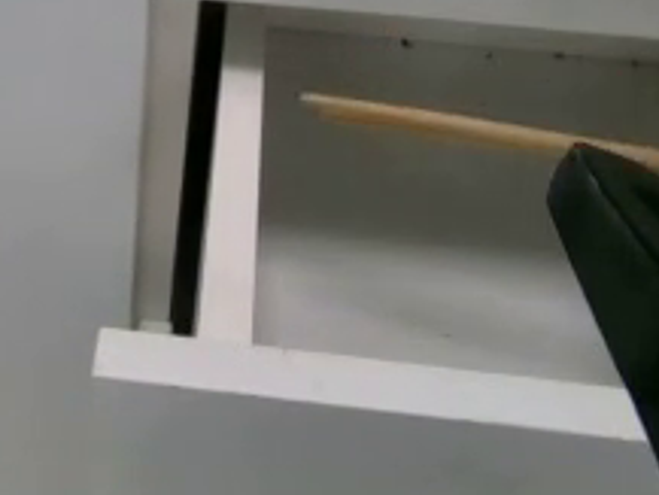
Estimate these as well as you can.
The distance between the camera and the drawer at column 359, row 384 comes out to 0.29m.
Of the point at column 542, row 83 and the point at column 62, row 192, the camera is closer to the point at column 62, row 192.
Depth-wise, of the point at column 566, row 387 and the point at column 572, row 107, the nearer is the point at column 566, row 387.
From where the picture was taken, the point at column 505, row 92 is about 0.69m away.
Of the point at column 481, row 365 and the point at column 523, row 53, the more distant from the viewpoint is the point at column 523, row 53.
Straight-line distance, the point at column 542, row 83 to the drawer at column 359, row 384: 0.46m.
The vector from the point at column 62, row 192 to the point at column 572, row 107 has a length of 0.37m.
